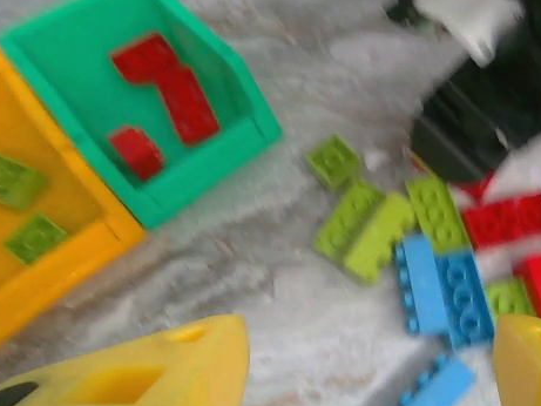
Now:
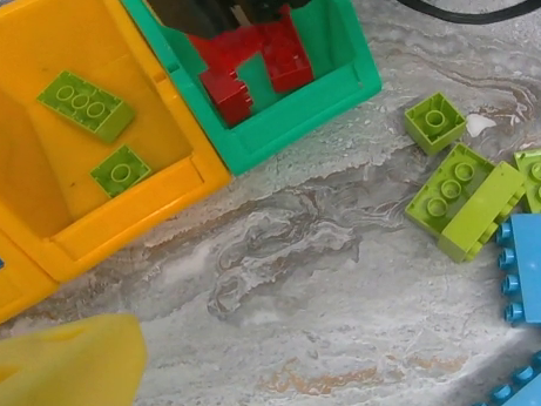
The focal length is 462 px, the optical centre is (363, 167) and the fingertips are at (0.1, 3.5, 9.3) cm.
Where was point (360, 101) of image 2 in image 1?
[266, 147]
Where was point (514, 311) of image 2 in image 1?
[411, 325]
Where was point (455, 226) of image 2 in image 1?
[355, 256]
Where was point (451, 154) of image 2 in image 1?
[350, 188]
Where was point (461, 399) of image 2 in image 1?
out of view
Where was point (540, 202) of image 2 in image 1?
[430, 223]
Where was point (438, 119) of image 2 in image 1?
[335, 158]
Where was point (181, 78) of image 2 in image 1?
[87, 146]
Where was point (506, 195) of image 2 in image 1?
[396, 222]
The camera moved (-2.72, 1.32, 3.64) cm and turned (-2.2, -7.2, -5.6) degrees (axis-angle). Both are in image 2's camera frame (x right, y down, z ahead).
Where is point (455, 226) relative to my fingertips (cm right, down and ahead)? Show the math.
In image 1: (355, 256)
Lens distortion: small
Corrected for the turn = (355, 256) rotated by (2.2, 7.2, 5.6) degrees = (405, 240)
Shift in x = 405 - 455 = -50 px
Pixels from centre = 405 - 363 = 42 px
Depth = (focal length * move right - pixels from centre * move ahead) / shift = (462 * (-2.72) - 42 * 3.64) / (-50) = (-1256.64 - 152.88) / (-50) = -1409.52 / (-50) = 28.2 cm
Right of the camera = (x - centre x) * depth / focal length = (455 - 363) * 28.2 / 462 = 5.6 cm
Down from the camera = (y - centre y) * depth / focal length = (226 - 167) * 28.2 / 462 = 3.6 cm
From the fingertips = (right, down, depth) - fingertips = (5.6, 3.6, 28.2) - (0.1, 3.5, 9.3) = (5.5, 0.1, 18.9) cm
Between the fingers? no
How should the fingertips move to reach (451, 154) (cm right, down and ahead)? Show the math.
In image 1: (350, 188)
Lens distortion: small
Corrected for the turn = (350, 188) rotated by (2.2, 7.2, 5.6) degrees = (407, 172)
Shift in x = 407 - 451 = -44 px
Pixels from centre = 407 - 363 = 44 px
Depth = (focal length * move right - pixels from centre * move ahead) / shift = (462 * (-2.72) - 44 * 3.64) / (-44) = (-1256.64 - 160.16) / (-44) = -1416.8 / (-44) = 32.2 cm
Right of the camera = (x - centre x) * depth / focal length = (451 - 363) * 32.2 / 462 = 6.1 cm
Down from the camera = (y - centre y) * depth / focal length = (154 - 167) * 32.2 / 462 = -0.9 cm
From the fingertips = (right, down, depth) - fingertips = (6.1, -0.9, 32.2) - (0.1, 3.5, 9.3) = (6.0, -4.4, 22.9) cm
Between the fingers? no
